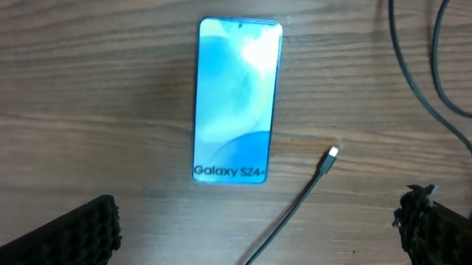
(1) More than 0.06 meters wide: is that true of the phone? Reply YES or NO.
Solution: YES.
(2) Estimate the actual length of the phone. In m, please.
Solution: 0.157 meters.
